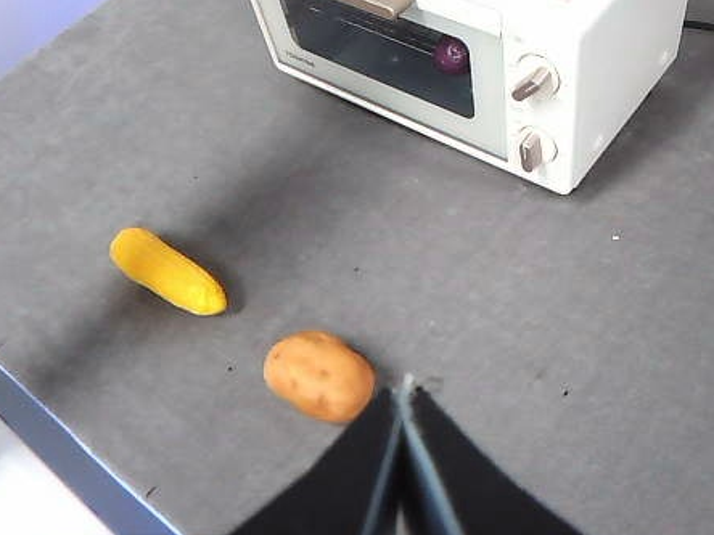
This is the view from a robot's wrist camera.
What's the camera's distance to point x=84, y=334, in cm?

From the lens, point x=84, y=334 is about 67.2 centimetres away.

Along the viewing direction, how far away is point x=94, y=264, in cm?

The distance from the camera to point x=94, y=264 is 71.7 centimetres.

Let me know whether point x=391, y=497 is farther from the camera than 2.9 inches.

yep

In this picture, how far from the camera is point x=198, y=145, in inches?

Seen from the camera, point x=198, y=145 lies at a depth of 30.9 inches.

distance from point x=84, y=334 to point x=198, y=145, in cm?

The segment joining point x=84, y=334 and point x=198, y=145 has a length of 23.5 centimetres.

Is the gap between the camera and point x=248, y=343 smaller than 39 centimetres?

nope

